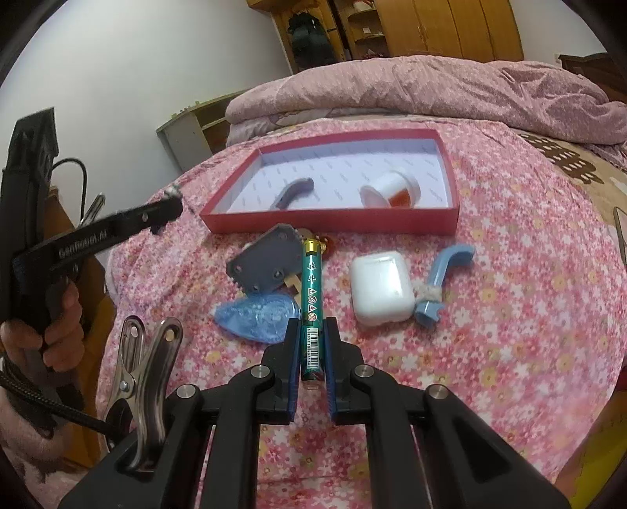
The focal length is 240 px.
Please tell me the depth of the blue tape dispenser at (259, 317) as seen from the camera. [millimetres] Somewhere near 180 mm.
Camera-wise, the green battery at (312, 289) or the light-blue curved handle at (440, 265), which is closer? Closer: the green battery
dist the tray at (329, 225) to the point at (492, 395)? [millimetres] Somewhere around 190 mm.
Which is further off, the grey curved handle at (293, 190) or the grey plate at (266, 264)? The grey curved handle is further away.
